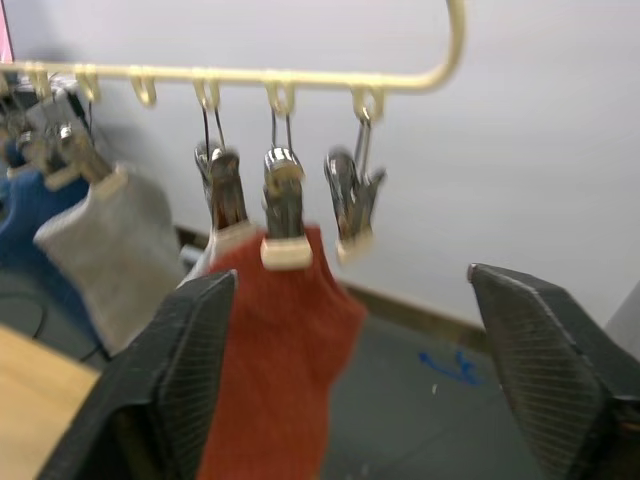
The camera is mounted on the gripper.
**Question:** The spot at pixel x=109, y=213 — depth?
(1) 42.1 cm
(2) 17.4 cm
(3) 11.2 cm
(4) 27.1 cm
**Answer:** (4)

**Question:** The spot at pixel x=77, y=374 — depth?
(1) 12.6 cm
(2) 35.3 cm
(3) 21.1 cm
(4) 59.1 cm
**Answer:** (2)

**Question:** The spot at pixel x=125, y=239 — depth?
(1) 49.7 cm
(2) 16.6 cm
(3) 28.7 cm
**Answer:** (3)

**Question:** The spot at pixel x=523, y=405 — depth?
(1) 38.7 cm
(2) 22.7 cm
(3) 7.8 cm
(4) 13.3 cm
**Answer:** (3)

**Question:** The spot at pixel x=577, y=380 — depth?
(1) 6.4 cm
(2) 3.2 cm
**Answer:** (1)

**Question:** The spot at pixel x=315, y=234 — depth?
(1) 21.4 cm
(2) 40.9 cm
**Answer:** (1)

**Question:** At what distance from the camera does the spot at pixel x=162, y=260 appear?
(1) 31.9 cm
(2) 20.2 cm
(3) 50.5 cm
(4) 12.8 cm
**Answer:** (1)

**Question:** How far is the spot at pixel x=577, y=380 located from the spot at pixel x=109, y=213?
(1) 18.9 cm
(2) 28.3 cm
**Answer:** (2)

